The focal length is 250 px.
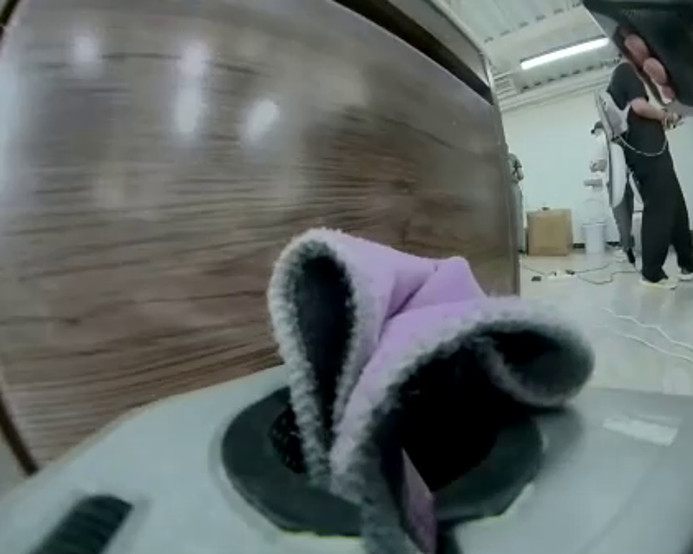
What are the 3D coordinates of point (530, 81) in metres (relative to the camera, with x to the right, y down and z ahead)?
(3.135, -3.213, 2.750)

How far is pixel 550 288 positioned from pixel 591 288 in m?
0.31

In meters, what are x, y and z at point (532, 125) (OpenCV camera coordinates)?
(3.222, -2.509, 3.120)

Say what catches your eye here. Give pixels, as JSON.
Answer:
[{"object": "cloth", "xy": [392, 326]}, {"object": "cabinet door", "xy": [213, 178]}]

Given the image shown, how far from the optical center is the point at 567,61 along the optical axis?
203.6cm

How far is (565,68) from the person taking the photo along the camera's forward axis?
2198 millimetres

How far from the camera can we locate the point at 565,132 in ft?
9.03

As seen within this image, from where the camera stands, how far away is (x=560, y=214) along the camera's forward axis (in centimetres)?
268.4

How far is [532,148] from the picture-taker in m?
3.26

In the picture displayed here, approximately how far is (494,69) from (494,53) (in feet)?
2.08

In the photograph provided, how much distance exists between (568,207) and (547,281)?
8.736ft

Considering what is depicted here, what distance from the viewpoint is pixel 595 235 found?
2455 mm

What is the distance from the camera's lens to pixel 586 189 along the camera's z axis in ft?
9.13

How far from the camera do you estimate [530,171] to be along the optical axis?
3.41 metres
